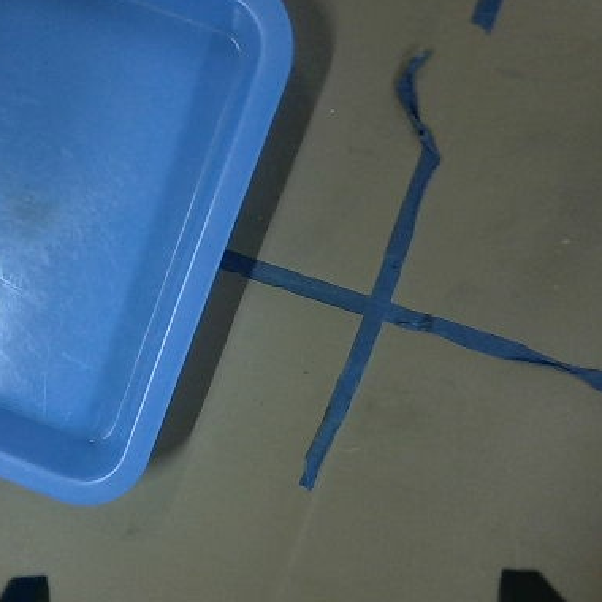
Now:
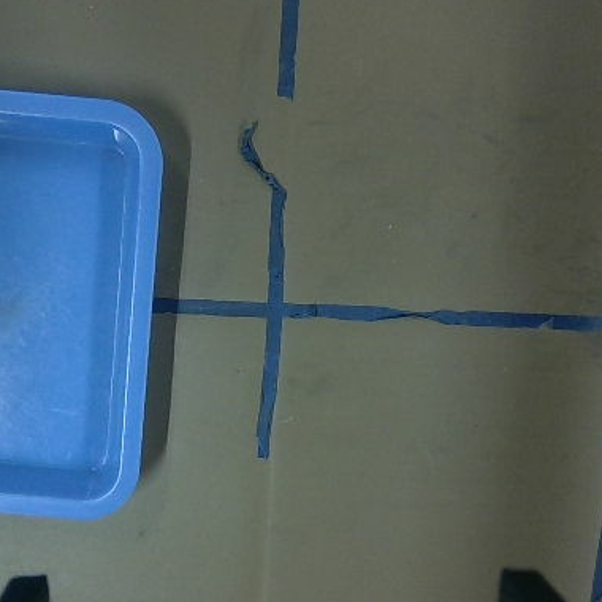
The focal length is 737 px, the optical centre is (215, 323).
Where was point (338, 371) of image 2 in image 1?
[435, 409]
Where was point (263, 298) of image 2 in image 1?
[367, 289]
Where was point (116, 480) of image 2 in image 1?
[116, 464]
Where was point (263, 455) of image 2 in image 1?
[307, 484]
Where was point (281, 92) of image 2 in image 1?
[476, 18]
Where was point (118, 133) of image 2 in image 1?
[239, 15]
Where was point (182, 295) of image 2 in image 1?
[263, 256]
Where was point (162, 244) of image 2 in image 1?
[255, 183]
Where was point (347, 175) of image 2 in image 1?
[531, 156]
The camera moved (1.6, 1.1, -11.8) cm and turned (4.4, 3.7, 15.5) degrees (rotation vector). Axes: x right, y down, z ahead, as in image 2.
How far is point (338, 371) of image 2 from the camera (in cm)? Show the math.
Same point in image 1: (435, 409)
Lens distortion: small
Corrected for the turn = (435, 409) rotated by (-4.4, -3.7, -15.5) degrees = (409, 409)
Parallax in x = 409 - 338 = 71 px
Pixels from centre = 409 - 215 = 194 px
Depth = (focal length × move right - pixels from centre × move ahead) / parallax = (737 × 1.6 - 194 × (-11.8)) / 71 = (1179.2 - (-2289.2)) / 71 = 3468.4 / 71 = 48.9 cm
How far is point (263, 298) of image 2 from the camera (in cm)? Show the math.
Same point in image 1: (367, 289)
Lens distortion: small
Corrected for the turn = (367, 289) rotated by (-4.4, -3.7, -15.5) degrees = (311, 313)
Parallax in x = 311 - 263 = 48 px
Pixels from centre = 311 - 215 = 96 px
Depth = (focal length × move right - pixels from centre × move ahead) / parallax = (737 × 1.6 - 96 × (-11.8)) / 48 = (1179.2 - (-1132.8)) / 48 = 2312 / 48 = 48.2 cm
